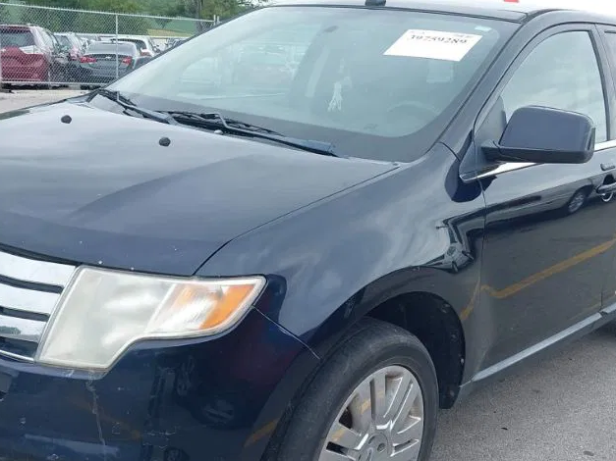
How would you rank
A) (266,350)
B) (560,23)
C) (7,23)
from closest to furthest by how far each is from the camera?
(266,350)
(560,23)
(7,23)

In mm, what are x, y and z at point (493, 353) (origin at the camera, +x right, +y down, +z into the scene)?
(680, 452, 3266)

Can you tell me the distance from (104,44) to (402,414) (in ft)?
70.7

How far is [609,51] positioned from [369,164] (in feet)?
6.00

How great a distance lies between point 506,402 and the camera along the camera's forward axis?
413cm

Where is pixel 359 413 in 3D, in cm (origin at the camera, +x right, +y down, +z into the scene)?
(15, 53, 259)

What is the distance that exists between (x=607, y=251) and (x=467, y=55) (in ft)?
3.82

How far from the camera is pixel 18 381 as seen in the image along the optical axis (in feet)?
7.14

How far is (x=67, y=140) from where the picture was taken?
295 cm

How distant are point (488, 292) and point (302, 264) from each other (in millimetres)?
982

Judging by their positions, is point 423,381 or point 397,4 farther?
point 397,4

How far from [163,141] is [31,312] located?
888mm

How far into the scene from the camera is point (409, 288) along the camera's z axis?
8.75ft

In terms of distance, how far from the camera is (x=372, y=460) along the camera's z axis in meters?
2.68

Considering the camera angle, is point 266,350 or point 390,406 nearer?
point 266,350

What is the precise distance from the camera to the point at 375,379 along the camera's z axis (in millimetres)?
2607

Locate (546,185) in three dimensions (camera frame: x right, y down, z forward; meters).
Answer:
(0.89, -0.17, 3.35)

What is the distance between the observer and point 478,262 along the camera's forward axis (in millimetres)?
2978

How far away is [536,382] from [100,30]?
2325 cm

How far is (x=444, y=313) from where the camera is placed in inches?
114

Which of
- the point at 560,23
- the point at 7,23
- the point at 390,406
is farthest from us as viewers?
the point at 7,23

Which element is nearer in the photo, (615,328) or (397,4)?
(397,4)

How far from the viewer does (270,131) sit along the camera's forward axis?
3125 mm
